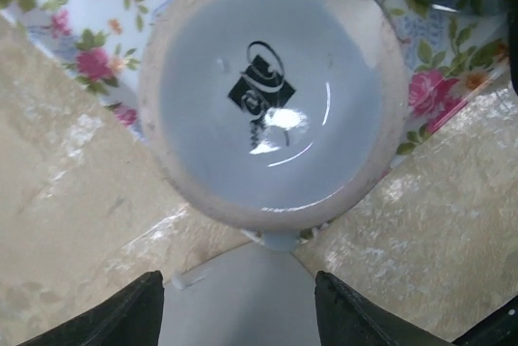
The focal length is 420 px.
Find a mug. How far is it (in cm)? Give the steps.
Position in the image: (272, 81)
Edges: (142, 122), (403, 122)
Span in pixels = 403 − 142 = 261 px
Actual span ≈ 6.4 cm
Distance = focal length × actual span ÷ span in pixels = 420 × 6.4 ÷ 261 = 10.3 cm
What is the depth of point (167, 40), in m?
0.100
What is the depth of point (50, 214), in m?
0.246
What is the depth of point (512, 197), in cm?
19.1
